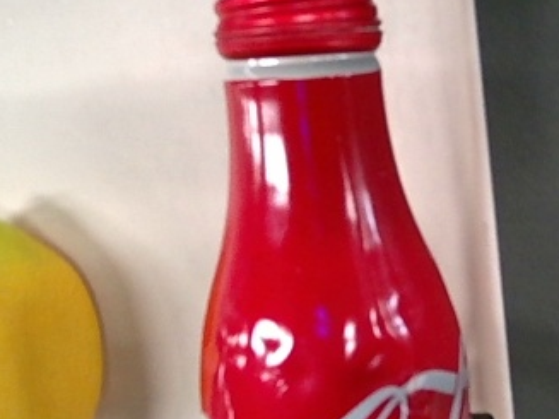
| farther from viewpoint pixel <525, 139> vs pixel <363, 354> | pixel <525, 139> |
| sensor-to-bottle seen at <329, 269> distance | 10.9 cm |
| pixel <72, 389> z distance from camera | 19.2 cm |
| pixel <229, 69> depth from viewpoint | 11.4 cm |
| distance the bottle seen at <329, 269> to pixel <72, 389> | 11.3 cm |
